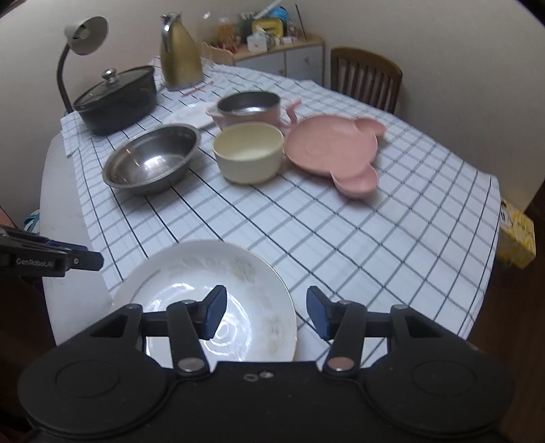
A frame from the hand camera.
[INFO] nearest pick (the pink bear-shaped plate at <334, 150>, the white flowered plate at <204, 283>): white flowered plate
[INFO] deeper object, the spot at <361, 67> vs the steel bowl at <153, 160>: spot at <361, 67>
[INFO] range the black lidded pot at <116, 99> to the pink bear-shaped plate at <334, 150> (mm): 564
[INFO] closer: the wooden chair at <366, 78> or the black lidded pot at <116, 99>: black lidded pot
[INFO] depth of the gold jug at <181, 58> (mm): 665
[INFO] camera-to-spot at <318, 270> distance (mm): 302
